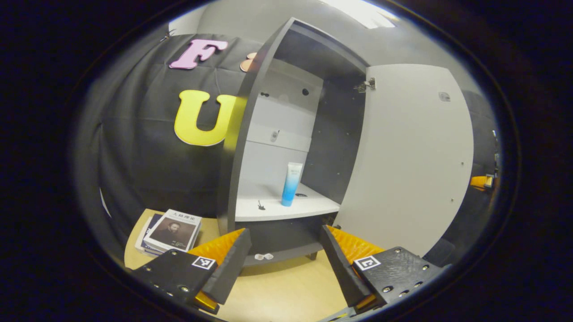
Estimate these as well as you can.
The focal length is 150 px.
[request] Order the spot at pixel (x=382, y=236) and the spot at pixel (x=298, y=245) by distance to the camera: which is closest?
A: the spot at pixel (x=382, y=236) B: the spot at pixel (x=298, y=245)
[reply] A
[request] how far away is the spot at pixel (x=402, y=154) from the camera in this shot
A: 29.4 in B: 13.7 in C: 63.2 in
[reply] B
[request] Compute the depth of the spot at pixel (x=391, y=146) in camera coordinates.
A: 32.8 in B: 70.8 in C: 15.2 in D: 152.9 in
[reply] C
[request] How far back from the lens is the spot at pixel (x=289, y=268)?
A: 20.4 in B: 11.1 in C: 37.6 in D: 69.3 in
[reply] A
